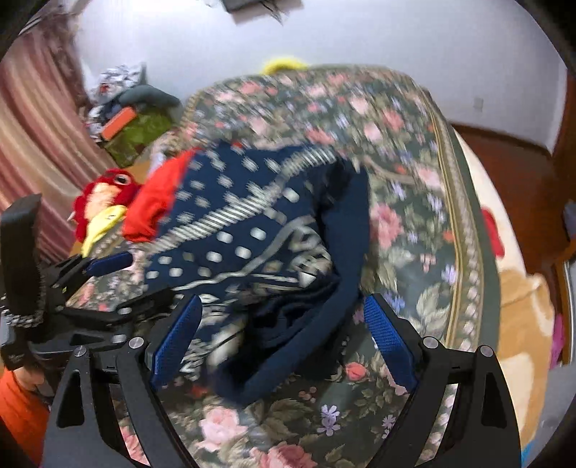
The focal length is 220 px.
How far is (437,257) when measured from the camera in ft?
0.65

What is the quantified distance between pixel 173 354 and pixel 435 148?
461 millimetres

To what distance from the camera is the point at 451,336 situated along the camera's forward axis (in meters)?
0.15

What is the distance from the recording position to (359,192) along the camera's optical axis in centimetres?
19.5

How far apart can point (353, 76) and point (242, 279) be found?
557 millimetres

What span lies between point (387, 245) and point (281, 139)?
31.5 cm

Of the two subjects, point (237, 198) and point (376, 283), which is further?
point (376, 283)

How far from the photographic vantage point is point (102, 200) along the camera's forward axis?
54.2cm

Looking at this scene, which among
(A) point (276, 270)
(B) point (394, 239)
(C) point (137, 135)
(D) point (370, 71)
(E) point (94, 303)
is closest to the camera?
(A) point (276, 270)

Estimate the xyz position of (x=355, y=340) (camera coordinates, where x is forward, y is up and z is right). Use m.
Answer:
(0.181, -0.093, 0.068)

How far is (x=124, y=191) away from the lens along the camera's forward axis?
58.6 centimetres

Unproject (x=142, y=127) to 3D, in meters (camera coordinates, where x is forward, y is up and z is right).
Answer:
(1.240, 0.814, -1.007)

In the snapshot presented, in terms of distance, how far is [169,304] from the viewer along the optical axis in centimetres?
15.7

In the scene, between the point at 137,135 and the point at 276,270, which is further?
the point at 137,135

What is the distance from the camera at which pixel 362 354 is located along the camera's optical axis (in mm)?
172

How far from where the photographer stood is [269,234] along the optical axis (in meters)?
0.16

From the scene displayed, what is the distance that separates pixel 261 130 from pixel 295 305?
462mm

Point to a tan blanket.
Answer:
(522,317)
